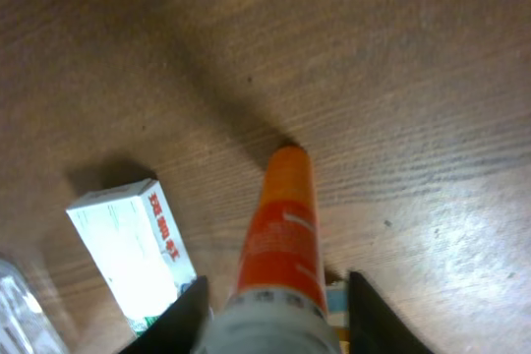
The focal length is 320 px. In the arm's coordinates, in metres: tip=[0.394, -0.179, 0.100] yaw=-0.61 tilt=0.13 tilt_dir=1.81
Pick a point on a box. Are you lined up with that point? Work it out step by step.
Box: pixel (121, 216)
Spot straight below the gripper: (284, 172)
Gap right in the image ≈ -0.093 m
Gap up in the image ≈ -0.020 m
Image right, in the arm's axes = (cos(yaw), sin(yaw)) = (cos(-0.61), sin(-0.61)) = (0.820, -0.573)
Image up, in the arm's axes = (-sin(yaw), cos(yaw)) = (0.573, 0.820)
Move = gap right * image right + gap up * image up = -0.093 * (0.820, -0.573) + (-0.020) * (0.573, 0.820) = (-0.088, 0.037) m
New position = tip + move = (0.394, -0.179) + (-0.088, 0.037) = (0.306, -0.142) m
Length of the move = sqrt((-0.088)^2 + 0.037^2) = 0.095 m
Lined up (within 0.02 m)? 0.095 >= 0.02, so no
